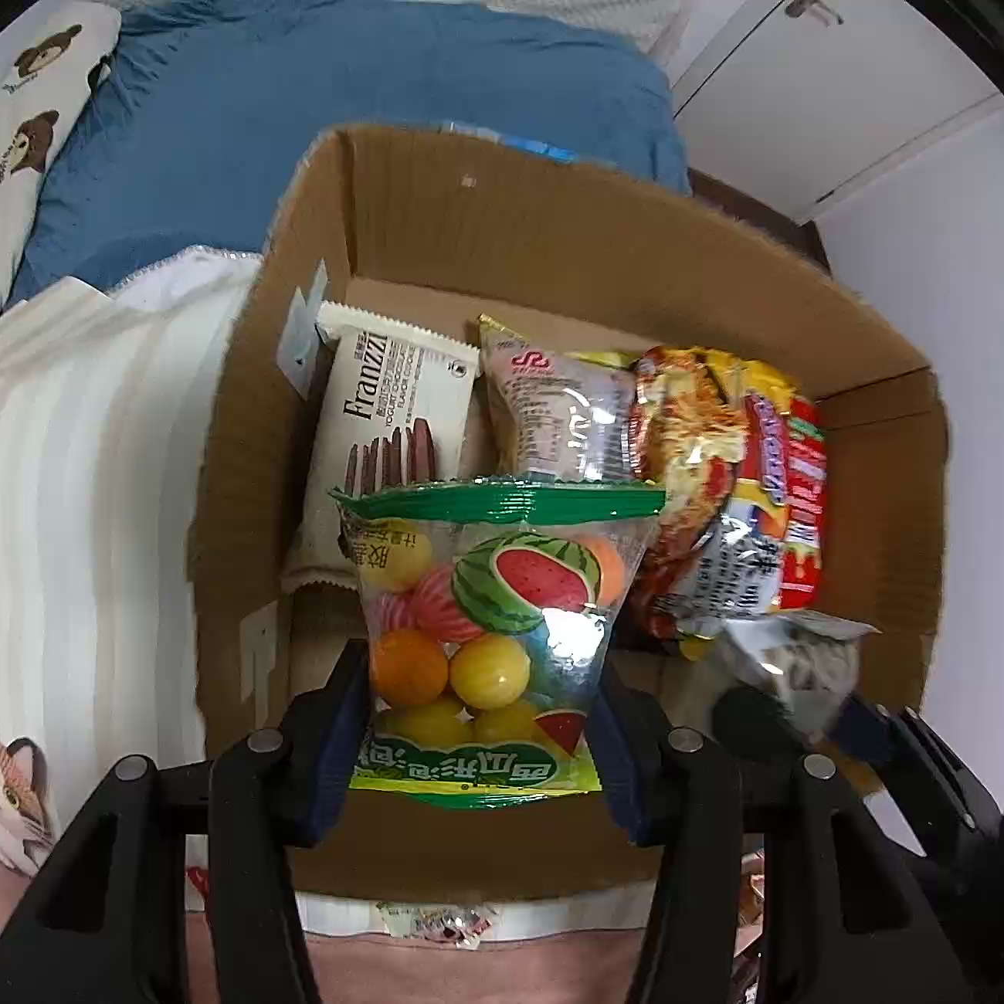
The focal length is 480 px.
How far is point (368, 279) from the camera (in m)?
0.205
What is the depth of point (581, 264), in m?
0.178
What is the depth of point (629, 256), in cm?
16.6
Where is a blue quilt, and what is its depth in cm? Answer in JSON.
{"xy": [199, 158], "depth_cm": 48.5}
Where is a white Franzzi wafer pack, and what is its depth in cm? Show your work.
Location: (392, 416)
Edge pixels: (313, 447), (458, 467)
Size in the image = sqrt((458 - 313)^2 + (467 - 447)^2) = 146 px
True size ≈ 5.7 cm
Depth = focal length * true size / size in the image = 480 * 5.7 / 146 = 18.7 cm
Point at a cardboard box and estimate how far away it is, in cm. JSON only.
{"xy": [427, 228], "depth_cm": 16.4}
